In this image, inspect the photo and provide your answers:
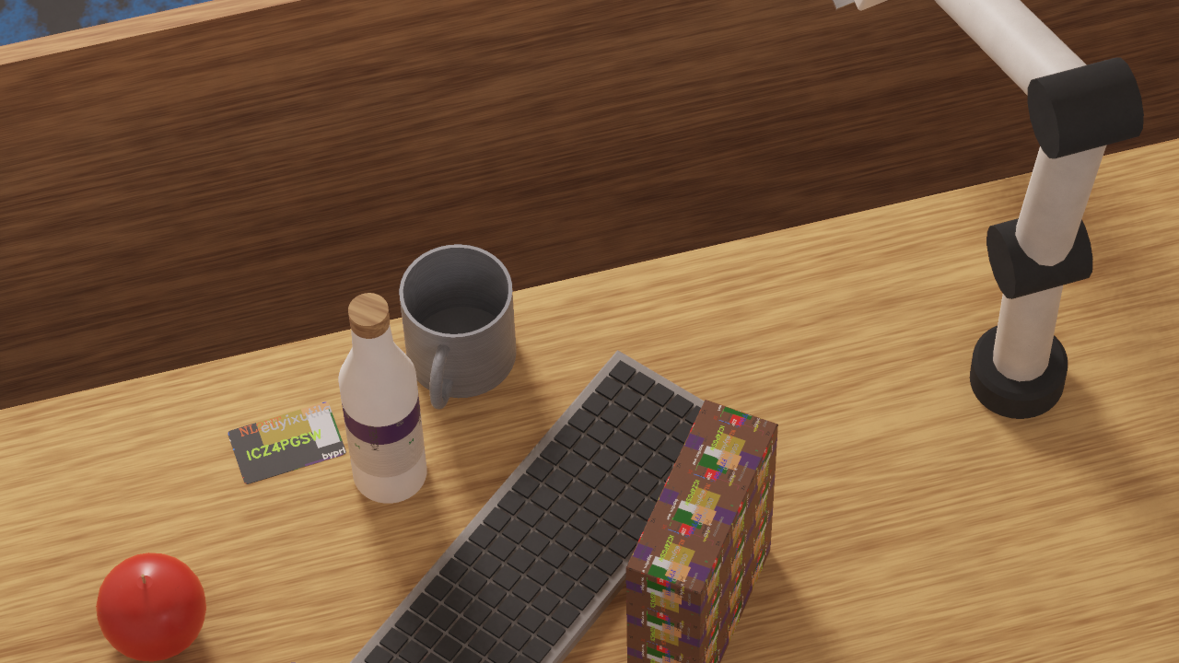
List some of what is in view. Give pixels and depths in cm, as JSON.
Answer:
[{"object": "card", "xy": [286, 443], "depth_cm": 253.4}, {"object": "keyboard", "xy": [549, 532], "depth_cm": 246.4}]

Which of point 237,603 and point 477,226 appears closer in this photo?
point 237,603

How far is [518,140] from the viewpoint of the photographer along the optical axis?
285.9cm

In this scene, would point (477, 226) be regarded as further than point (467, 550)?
Yes

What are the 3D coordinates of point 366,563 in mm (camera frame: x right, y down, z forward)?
(-177, 183, 2471)

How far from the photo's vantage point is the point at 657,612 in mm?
2285

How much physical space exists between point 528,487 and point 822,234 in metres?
0.357

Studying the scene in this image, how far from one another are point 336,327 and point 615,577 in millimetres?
668

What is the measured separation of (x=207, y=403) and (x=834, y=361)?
0.515 meters

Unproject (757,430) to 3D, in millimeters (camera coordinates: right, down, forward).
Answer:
(125, 73, 2312)

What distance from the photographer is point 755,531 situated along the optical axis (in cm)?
237.5

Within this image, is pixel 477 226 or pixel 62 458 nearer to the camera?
pixel 62 458

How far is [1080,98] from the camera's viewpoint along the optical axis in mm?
2183

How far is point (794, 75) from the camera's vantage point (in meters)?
2.890

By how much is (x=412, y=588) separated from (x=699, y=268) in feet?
1.260

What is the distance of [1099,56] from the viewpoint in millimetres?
2995

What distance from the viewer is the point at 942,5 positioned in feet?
7.790

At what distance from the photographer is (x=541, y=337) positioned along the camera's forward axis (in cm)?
258.8
